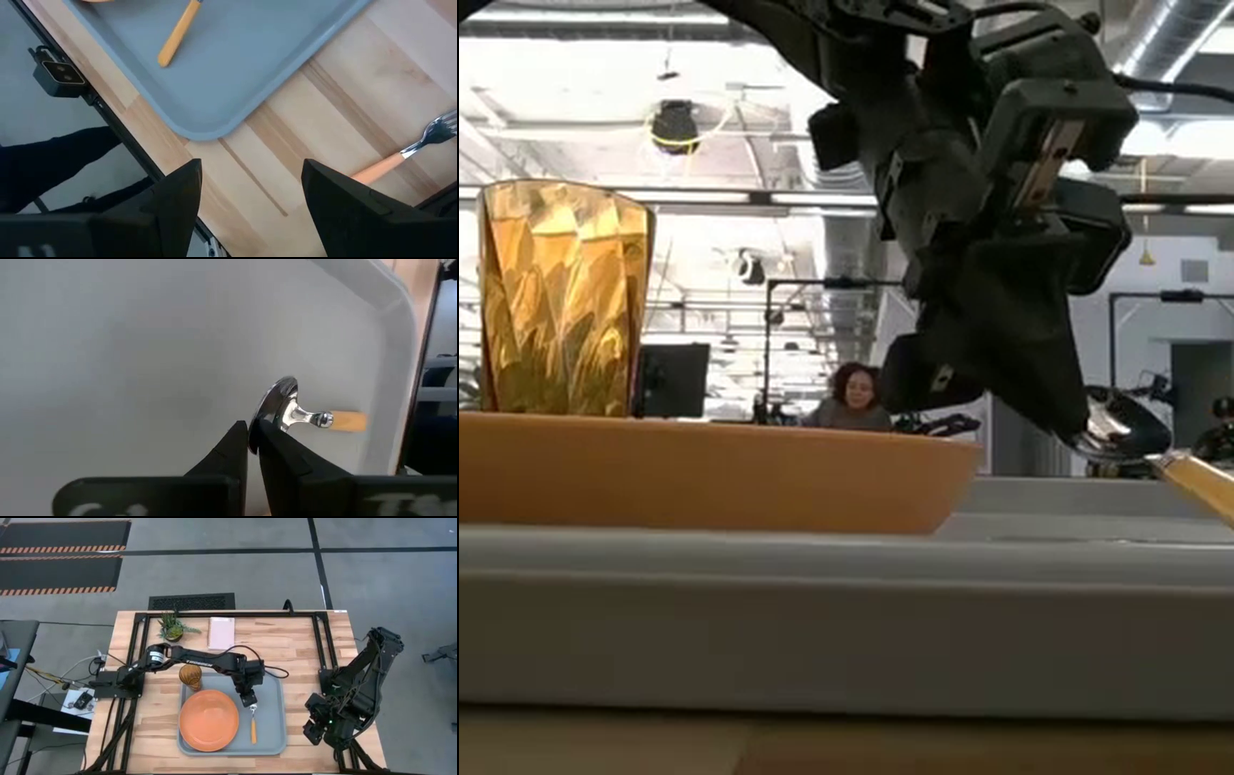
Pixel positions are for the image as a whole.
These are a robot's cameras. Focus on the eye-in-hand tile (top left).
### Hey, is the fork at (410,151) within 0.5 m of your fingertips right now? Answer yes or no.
Yes.

